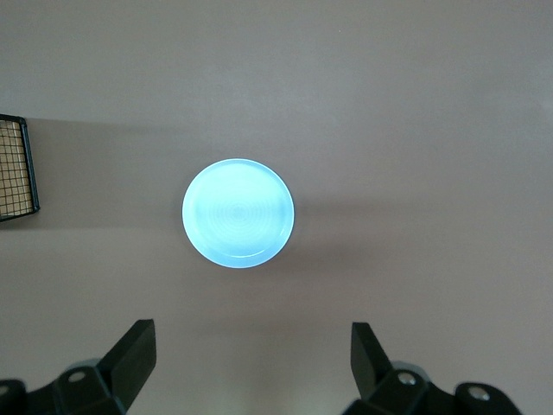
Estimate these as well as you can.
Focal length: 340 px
### Estimate the camera's range to point (131,116).
A) 130.2 centimeters
B) 54.5 centimeters
C) 84.2 centimeters
B

### Is point (154,115) in excess of 100 centimeters from the lens?
A) Yes
B) No
B

### In this picture, how far from the camera is point (319,251)?
A) 14.1 centimeters
B) 58.4 centimeters
C) 28.7 centimeters
D) 7.0 centimeters
B

### what is distance of point (539,98) to the camera
A) 34.9 centimeters
B) 22.5 centimeters
C) 54.0 centimeters
D) 14.5 centimeters
C

### If I'm looking through this camera, how far away is point (208,233)?
A) 57.6 centimeters
B) 28.2 centimeters
A

### How far away from the viewer does point (334,67) sit?
A) 102.1 centimeters
B) 53.2 centimeters
B

